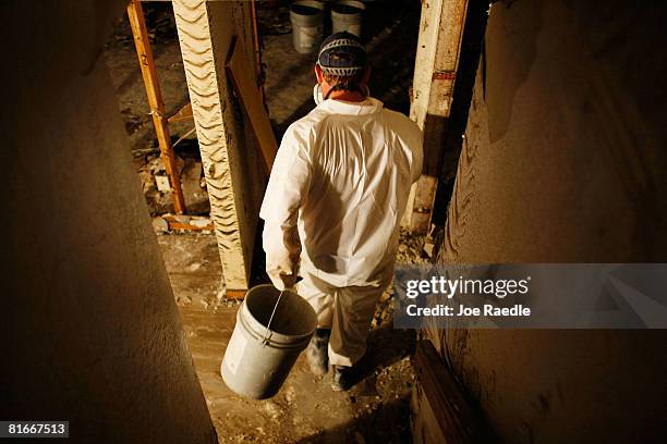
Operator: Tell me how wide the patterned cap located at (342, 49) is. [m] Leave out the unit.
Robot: 0.18
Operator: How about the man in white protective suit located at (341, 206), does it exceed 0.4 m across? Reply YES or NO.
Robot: YES
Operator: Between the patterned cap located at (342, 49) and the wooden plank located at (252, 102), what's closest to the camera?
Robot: patterned cap
